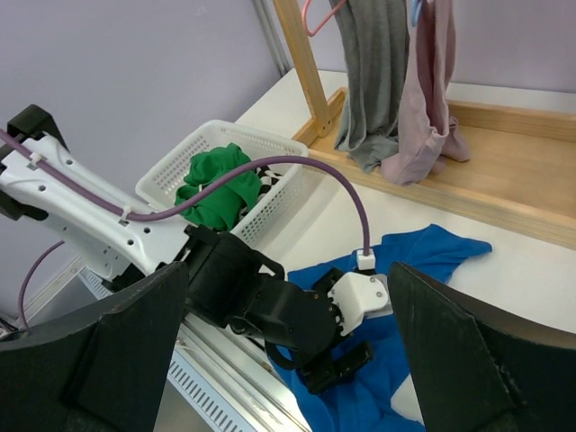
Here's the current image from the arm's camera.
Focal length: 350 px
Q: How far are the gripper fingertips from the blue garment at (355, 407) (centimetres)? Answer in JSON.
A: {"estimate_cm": 36.8}
